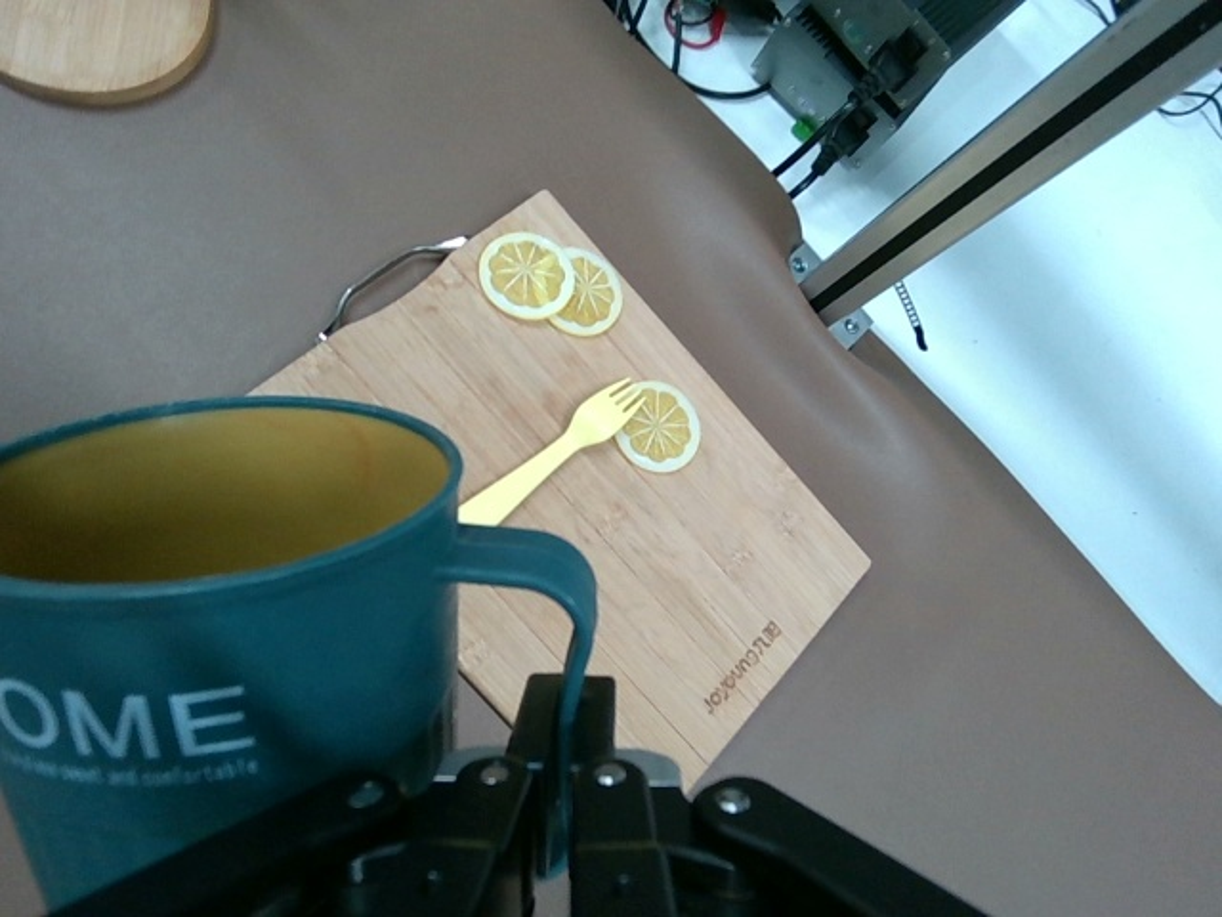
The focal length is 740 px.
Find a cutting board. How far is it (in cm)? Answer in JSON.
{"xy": [722, 562], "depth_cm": 46.2}
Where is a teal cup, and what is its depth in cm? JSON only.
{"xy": [308, 635], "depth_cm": 9.7}
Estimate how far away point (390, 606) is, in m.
0.10
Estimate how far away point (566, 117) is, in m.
0.52
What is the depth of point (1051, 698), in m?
0.54
